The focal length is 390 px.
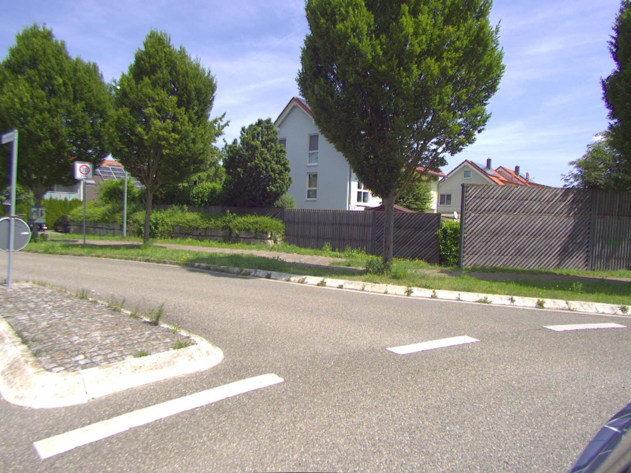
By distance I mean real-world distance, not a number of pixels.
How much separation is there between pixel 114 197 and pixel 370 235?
19347mm

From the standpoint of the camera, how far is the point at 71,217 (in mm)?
26590

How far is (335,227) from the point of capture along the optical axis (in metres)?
19.4

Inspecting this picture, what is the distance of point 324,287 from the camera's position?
8825mm

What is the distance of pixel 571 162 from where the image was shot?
15368mm

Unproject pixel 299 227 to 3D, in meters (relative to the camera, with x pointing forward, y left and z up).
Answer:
(20.16, 0.82, 0.45)

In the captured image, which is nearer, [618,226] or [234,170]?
[618,226]

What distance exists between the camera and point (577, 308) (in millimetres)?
7838

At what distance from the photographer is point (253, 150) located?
20.0m

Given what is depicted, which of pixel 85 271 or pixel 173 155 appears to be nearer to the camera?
pixel 85 271

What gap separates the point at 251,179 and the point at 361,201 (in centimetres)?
1057

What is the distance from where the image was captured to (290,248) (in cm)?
1778

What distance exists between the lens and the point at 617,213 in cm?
1462

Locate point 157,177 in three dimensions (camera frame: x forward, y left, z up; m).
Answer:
(15.35, 6.29, 2.24)

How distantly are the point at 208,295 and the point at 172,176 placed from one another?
899 cm

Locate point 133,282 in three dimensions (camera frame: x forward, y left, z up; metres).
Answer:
(8.56, 4.04, -0.98)

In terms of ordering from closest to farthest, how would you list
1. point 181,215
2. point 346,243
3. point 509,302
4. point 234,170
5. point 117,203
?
point 509,302 → point 346,243 → point 234,170 → point 181,215 → point 117,203

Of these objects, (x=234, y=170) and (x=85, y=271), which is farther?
(x=234, y=170)

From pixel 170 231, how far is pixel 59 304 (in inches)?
671

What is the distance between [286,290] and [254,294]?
0.82m

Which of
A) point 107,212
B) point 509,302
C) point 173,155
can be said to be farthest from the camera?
point 107,212

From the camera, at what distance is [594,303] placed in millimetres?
7941

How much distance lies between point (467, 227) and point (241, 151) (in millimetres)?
11598
